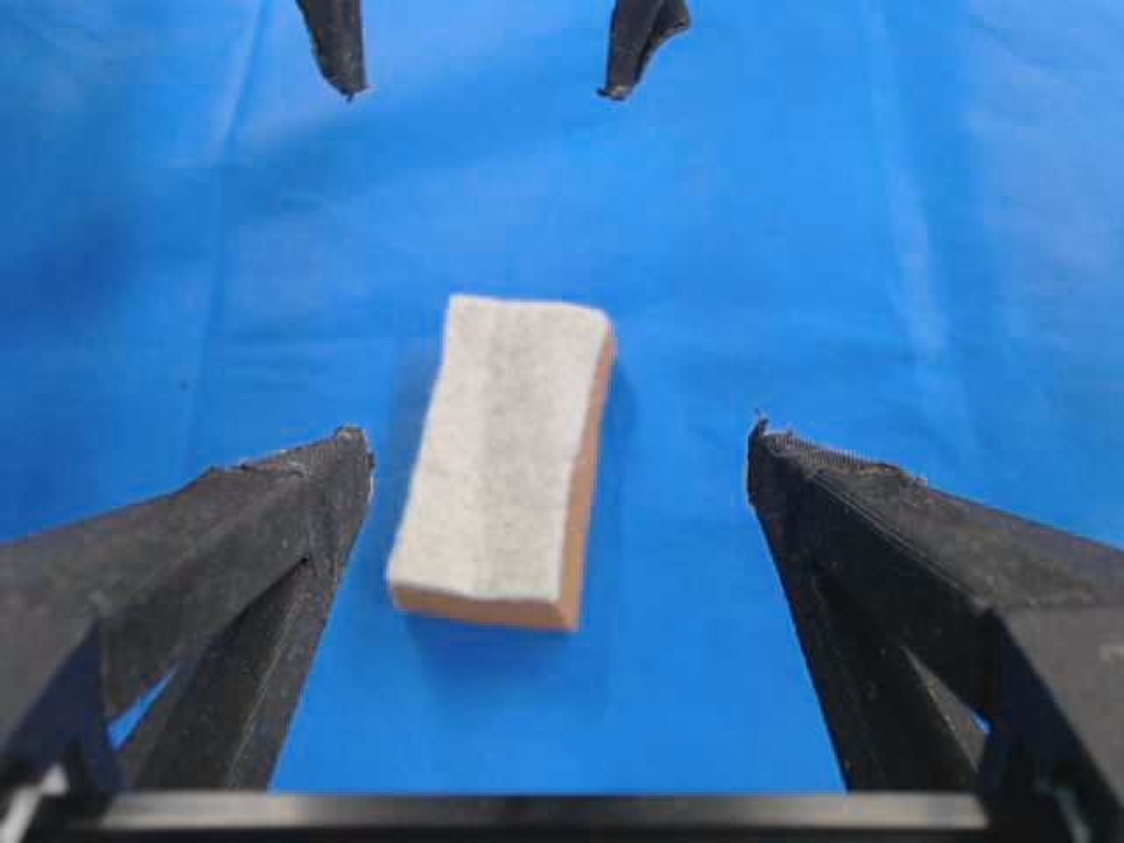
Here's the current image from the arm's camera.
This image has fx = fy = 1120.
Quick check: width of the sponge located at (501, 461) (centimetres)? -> The width of the sponge located at (501, 461) is 5.7 cm.
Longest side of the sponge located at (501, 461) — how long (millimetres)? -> The overall length of the sponge located at (501, 461) works out to 106 mm.
